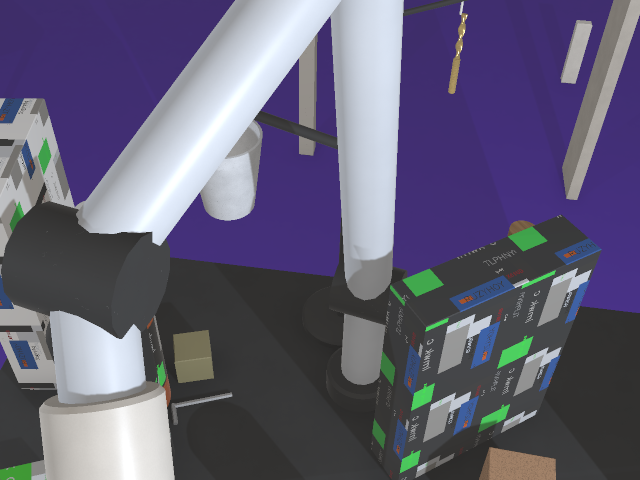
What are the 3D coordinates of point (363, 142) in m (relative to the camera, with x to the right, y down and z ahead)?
(0.033, -0.074, 0.572)

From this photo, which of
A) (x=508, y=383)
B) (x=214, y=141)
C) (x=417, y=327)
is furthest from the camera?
(x=508, y=383)

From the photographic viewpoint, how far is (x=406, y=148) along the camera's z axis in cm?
275.9

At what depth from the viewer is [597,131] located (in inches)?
93.16

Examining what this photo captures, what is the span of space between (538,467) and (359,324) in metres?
0.229

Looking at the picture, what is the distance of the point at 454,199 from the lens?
2560 millimetres

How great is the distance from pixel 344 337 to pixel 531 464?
0.771ft

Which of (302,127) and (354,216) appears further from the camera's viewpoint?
(302,127)

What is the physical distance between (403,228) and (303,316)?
150.6 centimetres

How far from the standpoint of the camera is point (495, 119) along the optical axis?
2901mm

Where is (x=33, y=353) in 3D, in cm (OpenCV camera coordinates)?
(-32.6, 12.9, 85.9)

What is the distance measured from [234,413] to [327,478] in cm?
13.6

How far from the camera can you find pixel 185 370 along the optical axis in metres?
0.903

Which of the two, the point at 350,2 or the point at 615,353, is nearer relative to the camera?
the point at 350,2

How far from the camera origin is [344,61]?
1.683 ft

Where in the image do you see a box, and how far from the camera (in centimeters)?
(476, 344), 70.0 centimeters

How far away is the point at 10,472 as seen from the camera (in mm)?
801

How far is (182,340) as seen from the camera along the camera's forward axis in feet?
2.991
